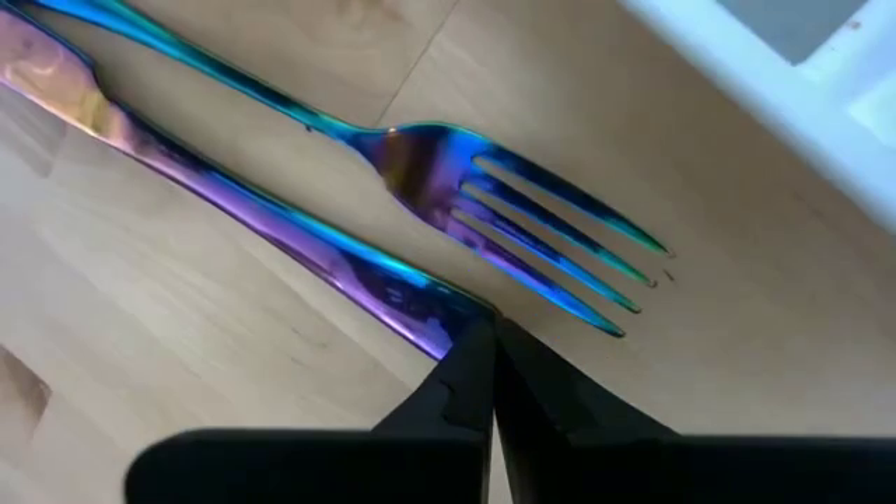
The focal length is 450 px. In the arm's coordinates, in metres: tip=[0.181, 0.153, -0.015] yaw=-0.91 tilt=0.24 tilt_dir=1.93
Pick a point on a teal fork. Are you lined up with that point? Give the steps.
Teal fork: pixel (422, 163)
Spot straight below the gripper: (493, 332)
Gap right in the picture ~ -0.016 m
Gap up in the picture ~ 0.039 m
Picture right, in the arm's axes = (cos(yaw), sin(yaw)) = (cos(-0.91), sin(-0.91)) = (0.614, -0.790)
Picture up, in the arm's axes = (-sin(yaw), cos(yaw)) = (0.790, 0.614)
Move = gap right * picture right + gap up * picture up = -0.016 * (0.614, -0.790) + 0.039 * (0.790, 0.614) = (0.021, 0.037) m
Goal = tip + move = (0.181, 0.153) + (0.021, 0.037) = (0.202, 0.190) m
Length of the move = sqrt(0.021**2 + 0.037**2) = 0.043 m
Lined up (within 0.02 m)? 0.043 >= 0.02, so no
